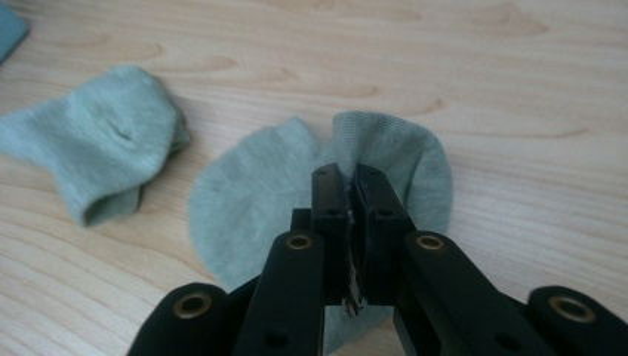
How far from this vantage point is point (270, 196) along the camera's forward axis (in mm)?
132

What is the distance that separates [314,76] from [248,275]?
0.113 m

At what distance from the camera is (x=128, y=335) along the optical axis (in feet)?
0.436

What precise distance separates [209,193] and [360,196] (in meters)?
0.075

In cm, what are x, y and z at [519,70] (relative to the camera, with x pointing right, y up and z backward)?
(10.6, 5.5, -16.5)

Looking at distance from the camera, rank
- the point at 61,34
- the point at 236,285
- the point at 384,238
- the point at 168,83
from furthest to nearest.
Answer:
1. the point at 61,34
2. the point at 168,83
3. the point at 236,285
4. the point at 384,238

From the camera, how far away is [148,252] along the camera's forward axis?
146 millimetres

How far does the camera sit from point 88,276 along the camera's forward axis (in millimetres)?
145

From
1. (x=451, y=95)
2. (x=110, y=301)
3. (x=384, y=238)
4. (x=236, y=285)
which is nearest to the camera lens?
(x=384, y=238)

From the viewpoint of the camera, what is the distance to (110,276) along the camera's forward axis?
14.4 cm

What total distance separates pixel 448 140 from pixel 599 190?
6.5 cm

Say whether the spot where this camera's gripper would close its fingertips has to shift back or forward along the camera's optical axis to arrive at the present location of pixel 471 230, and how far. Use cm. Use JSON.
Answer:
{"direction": "forward", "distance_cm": 2.4}

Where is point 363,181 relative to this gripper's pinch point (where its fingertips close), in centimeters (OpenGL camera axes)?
(0.6, 0.5, 2.0)

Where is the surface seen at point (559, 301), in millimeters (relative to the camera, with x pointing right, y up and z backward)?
(42, -21, -55)

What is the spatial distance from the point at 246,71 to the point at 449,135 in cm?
11.5

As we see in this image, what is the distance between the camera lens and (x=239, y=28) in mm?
198

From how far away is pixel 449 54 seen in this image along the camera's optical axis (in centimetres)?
17.4

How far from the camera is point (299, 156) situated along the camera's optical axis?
0.472ft

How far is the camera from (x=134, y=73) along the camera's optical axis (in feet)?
0.520

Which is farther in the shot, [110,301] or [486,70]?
[486,70]

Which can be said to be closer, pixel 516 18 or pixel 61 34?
pixel 516 18

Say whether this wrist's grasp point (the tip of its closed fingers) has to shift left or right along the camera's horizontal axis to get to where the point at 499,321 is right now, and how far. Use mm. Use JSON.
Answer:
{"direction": "right", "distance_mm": 20}

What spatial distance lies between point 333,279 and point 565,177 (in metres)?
0.126

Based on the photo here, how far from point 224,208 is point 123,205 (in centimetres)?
5.4

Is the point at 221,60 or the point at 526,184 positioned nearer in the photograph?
the point at 526,184

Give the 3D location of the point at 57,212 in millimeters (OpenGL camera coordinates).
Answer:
(-128, -18, -159)

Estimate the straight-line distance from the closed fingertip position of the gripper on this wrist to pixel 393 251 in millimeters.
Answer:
39
